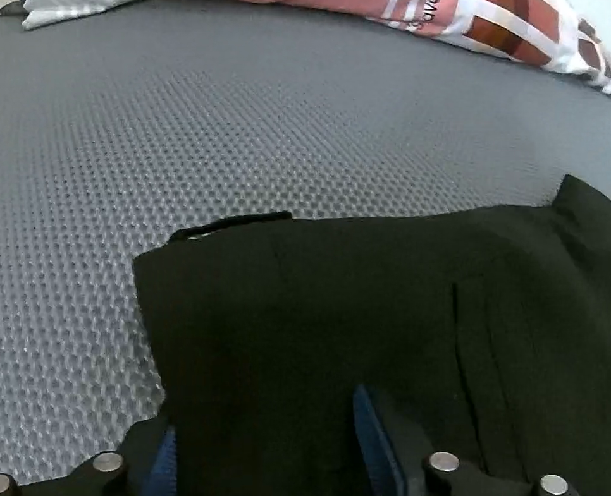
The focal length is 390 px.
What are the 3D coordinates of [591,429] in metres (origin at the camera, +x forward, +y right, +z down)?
(0.122, 0.128, 0.074)

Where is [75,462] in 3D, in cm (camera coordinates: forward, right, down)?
(10.1, -7.8, 7.2)

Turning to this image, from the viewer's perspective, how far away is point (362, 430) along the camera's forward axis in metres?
0.103

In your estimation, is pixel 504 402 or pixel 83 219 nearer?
pixel 504 402

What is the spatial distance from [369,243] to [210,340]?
7.3 cm

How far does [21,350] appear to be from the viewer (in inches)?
4.67

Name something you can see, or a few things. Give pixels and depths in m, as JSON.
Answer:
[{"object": "grey honeycomb mat", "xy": [19, 237], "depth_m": 0.148}]

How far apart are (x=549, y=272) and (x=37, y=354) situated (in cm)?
22.9

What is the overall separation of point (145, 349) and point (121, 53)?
25.4cm

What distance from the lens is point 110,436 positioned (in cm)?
11.0

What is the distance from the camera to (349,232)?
0.522ft

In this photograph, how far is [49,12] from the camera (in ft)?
0.977

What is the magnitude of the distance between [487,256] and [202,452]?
14.1 centimetres

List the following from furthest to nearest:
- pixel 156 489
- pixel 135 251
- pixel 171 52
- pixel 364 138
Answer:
pixel 171 52
pixel 364 138
pixel 135 251
pixel 156 489

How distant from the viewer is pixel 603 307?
0.164 m

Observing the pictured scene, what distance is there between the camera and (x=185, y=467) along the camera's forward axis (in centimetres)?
9.7

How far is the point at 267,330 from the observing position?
0.417 feet

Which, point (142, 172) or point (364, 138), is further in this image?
point (364, 138)
